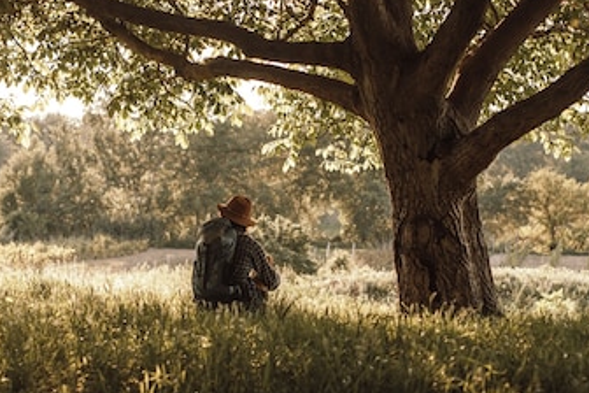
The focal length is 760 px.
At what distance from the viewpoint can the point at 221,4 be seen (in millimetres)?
10711

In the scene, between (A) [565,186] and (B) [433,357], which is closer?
(B) [433,357]

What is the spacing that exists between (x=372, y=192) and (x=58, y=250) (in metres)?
22.3

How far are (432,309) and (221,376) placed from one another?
3578mm

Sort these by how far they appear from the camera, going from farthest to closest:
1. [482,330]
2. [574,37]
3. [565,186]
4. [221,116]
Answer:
[565,186], [221,116], [574,37], [482,330]

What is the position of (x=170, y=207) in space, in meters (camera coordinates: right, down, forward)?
(-8.02, 0.75, 49.27)

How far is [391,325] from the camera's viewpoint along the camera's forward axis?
554 cm

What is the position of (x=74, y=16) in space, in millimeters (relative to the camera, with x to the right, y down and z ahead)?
(-2984, -2431, 10406)

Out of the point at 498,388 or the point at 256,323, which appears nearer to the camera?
the point at 498,388

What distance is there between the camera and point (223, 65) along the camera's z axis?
908 centimetres

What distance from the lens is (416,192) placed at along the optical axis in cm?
796

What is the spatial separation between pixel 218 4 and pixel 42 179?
40.9 m

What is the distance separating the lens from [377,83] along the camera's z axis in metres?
8.19

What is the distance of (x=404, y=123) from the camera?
801 cm

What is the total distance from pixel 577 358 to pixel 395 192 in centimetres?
374

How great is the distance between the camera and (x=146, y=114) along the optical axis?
1168cm

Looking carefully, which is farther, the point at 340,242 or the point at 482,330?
the point at 340,242

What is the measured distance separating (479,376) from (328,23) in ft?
26.8

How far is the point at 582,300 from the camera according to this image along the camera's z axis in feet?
58.5

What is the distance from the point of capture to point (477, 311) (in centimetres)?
762

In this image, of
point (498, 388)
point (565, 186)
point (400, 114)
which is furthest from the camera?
point (565, 186)

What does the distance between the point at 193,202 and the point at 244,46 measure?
41044 millimetres

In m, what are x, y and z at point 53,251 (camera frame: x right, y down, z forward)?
(-10.12, 2.33, 31.80)
